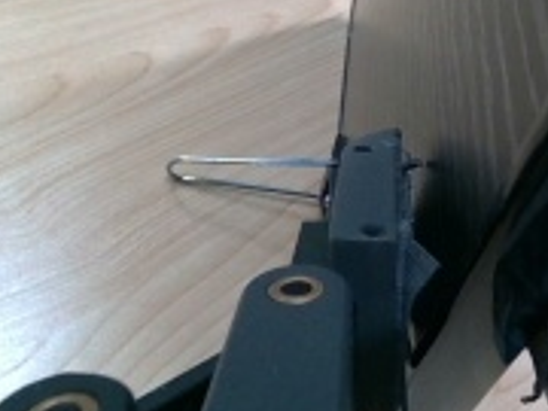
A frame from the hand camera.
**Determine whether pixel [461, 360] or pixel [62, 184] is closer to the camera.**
pixel [461, 360]

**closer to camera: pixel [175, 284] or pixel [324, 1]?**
pixel [175, 284]

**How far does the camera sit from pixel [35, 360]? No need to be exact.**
0.23 metres

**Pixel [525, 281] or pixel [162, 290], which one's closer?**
pixel [525, 281]

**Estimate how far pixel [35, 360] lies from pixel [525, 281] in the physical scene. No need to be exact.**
0.19 metres

